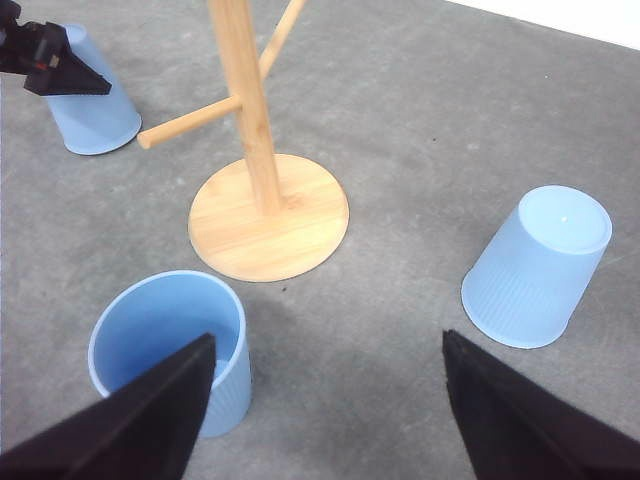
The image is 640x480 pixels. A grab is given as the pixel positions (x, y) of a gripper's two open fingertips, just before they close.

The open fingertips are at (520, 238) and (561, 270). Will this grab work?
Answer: No

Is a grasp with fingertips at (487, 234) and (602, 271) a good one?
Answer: Yes

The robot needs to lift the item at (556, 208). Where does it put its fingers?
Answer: [[483, 225], [605, 288]]

